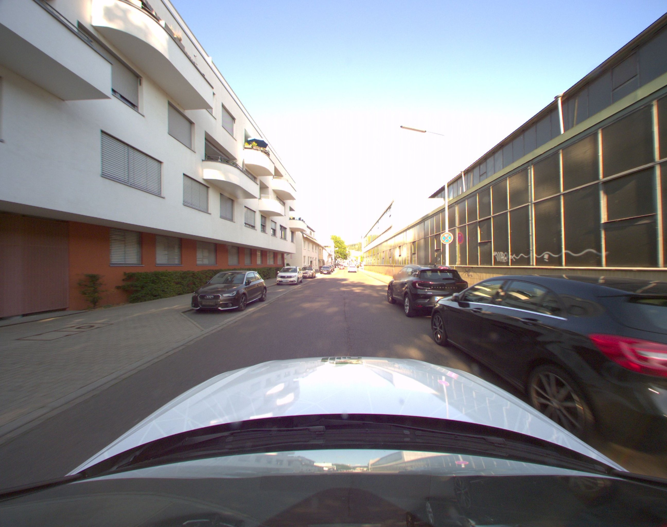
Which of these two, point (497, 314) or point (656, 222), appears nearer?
point (497, 314)

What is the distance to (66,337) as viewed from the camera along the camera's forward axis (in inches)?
221

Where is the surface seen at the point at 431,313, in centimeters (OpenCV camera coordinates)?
(198, 108, 527)

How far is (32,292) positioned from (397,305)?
1184cm

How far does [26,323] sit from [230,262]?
1318cm

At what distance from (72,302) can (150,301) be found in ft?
8.43

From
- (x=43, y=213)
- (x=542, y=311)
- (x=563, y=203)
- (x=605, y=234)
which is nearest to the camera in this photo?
(x=542, y=311)

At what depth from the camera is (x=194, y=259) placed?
606 inches

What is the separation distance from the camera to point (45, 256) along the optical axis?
8030 mm

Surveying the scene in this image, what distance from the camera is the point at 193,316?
26.4 feet

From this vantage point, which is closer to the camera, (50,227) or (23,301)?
(23,301)

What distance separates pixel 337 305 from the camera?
9432mm

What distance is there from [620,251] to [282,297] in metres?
12.0

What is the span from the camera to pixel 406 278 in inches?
321

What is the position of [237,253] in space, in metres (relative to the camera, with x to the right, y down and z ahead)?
(-8.59, -0.76, 21.36)

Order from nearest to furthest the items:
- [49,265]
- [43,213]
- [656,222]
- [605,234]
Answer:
[656,222]
[605,234]
[43,213]
[49,265]

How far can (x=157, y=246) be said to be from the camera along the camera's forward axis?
12660 mm

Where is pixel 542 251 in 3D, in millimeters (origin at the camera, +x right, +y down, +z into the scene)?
(5929, -299, 7252)

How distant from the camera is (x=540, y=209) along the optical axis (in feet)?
24.1

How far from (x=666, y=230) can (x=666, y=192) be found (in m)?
0.67

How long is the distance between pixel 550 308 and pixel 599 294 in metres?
0.42

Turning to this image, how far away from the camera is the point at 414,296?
7.20 m

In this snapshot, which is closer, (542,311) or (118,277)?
(542,311)
